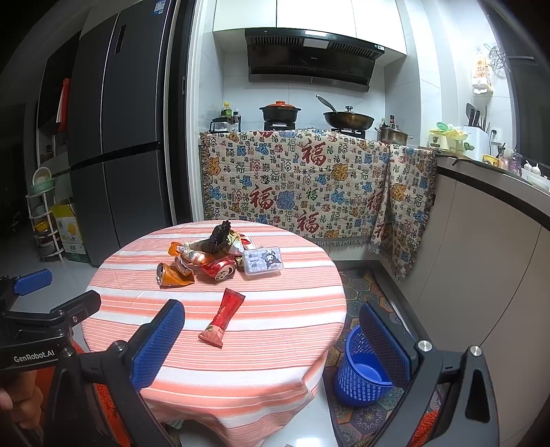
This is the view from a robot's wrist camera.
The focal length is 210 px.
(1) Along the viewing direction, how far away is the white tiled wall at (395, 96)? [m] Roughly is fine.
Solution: about 1.08m
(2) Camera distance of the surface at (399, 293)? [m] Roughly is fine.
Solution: about 0.90m
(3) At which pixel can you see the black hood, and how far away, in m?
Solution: (309, 58), 0.99m
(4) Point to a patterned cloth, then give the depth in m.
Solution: (292, 182), 0.95m
